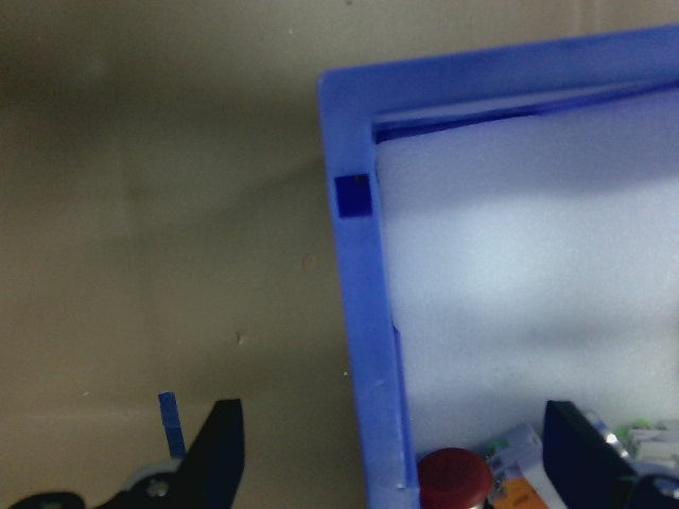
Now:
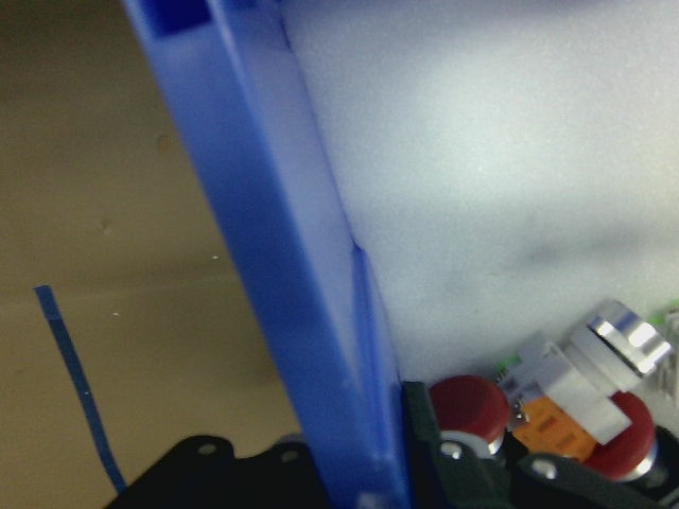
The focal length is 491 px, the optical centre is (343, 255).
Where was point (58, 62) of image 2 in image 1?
[224, 184]
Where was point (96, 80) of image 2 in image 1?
[256, 201]
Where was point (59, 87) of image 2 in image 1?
[221, 206]
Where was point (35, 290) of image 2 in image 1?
[158, 396]
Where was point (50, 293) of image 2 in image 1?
[173, 400]
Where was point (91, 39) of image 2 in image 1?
[258, 166]
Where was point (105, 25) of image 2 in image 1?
[273, 154]
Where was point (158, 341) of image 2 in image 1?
[272, 458]
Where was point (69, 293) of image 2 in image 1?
[191, 402]
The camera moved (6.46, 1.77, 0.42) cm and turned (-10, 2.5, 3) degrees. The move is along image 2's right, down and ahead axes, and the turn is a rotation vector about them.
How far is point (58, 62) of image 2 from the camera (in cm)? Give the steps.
Same point in image 1: (224, 184)
Lens distortion: small
Corrected for the turn = (224, 184) rotated by (10, -2.5, -3) degrees = (190, 99)
Shift in x = 190 − 58 = 132 px
Pixels from centre = 190 − 343 = -153 px
Depth = (focal length × move right − pixels from centre × move ahead) ÷ shift = (491 × 6.46 − (-153) × 0.42) ÷ 132 = (3171.86 − (-64.26)) ÷ 132 = 3236.12 ÷ 132 = 24.5 cm
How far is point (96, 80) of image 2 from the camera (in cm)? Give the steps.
Same point in image 1: (256, 201)
Lens distortion: small
Corrected for the turn = (256, 201) rotated by (10, -2.5, -3) degrees = (225, 116)
Shift in x = 225 − 96 = 129 px
Pixels from centre = 225 − 343 = -118 px
Depth = (focal length × move right − pixels from centre × move ahead) ÷ shift = (491 × 6.46 − (-118) × 0.42) ÷ 129 = (3171.86 − (-49.56)) ÷ 129 = 3221.42 ÷ 129 = 25.0 cm
